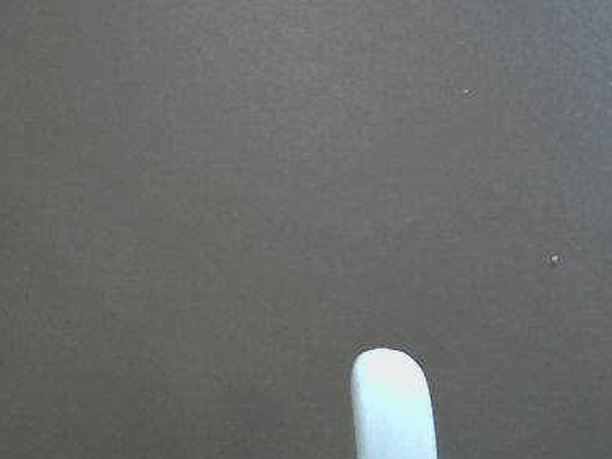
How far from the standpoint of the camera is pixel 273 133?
0.309 meters

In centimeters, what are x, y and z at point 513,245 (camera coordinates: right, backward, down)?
(7.8, -27.0, 0.6)

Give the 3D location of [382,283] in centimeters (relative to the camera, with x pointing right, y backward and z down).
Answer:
(2.9, -27.6, 2.0)

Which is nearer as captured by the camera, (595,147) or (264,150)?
(595,147)

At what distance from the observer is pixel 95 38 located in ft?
1.142

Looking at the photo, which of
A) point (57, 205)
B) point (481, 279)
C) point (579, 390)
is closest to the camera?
point (579, 390)

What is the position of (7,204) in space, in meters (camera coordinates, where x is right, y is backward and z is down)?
(-0.131, -0.327, -0.011)

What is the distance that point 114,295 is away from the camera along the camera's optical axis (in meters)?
0.300

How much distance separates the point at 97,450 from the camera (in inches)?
11.00

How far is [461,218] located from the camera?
27.8cm

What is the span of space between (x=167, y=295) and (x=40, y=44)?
14.8 cm

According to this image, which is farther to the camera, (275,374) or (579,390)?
(275,374)

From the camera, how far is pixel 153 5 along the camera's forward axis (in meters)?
0.347

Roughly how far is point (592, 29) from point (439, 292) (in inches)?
5.00

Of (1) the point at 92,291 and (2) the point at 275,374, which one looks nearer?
(2) the point at 275,374

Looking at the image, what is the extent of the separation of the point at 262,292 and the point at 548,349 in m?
0.109

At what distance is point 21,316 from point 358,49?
180mm

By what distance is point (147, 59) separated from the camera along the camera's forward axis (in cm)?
33.7

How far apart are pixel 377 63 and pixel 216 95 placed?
0.072 meters

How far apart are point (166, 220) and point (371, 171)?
3.45 inches

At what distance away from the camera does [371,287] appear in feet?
0.907

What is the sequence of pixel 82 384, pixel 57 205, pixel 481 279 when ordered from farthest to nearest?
pixel 57 205, pixel 82 384, pixel 481 279

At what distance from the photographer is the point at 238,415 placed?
0.271m
